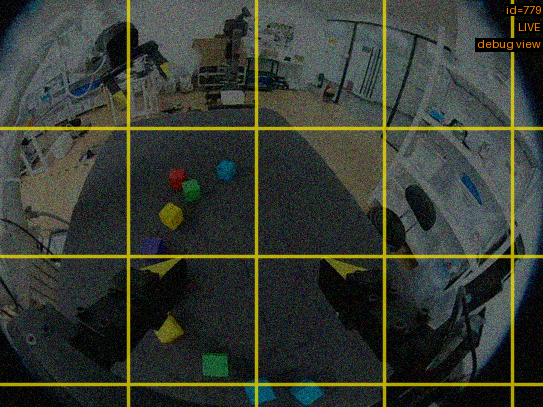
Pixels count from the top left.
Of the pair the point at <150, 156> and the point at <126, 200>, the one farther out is the point at <150, 156>.
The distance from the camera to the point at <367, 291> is 66 mm.
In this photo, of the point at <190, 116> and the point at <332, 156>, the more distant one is the point at <332, 156>.
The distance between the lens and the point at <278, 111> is 2631 mm.
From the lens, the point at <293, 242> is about 318 mm away.
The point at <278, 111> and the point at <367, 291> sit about 2959 mm from each other.
